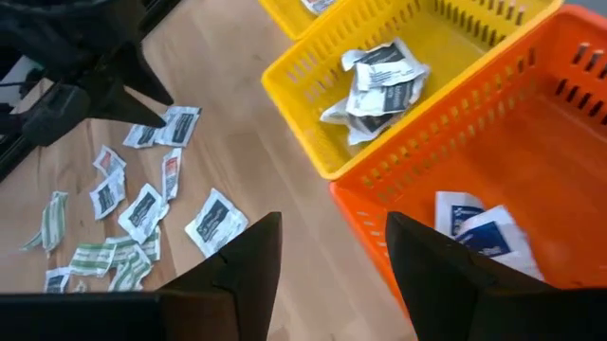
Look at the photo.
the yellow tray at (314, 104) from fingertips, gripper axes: left 1 centimeter, up 2 centimeters, forward 17 centimeters
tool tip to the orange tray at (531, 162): 14 centimeters
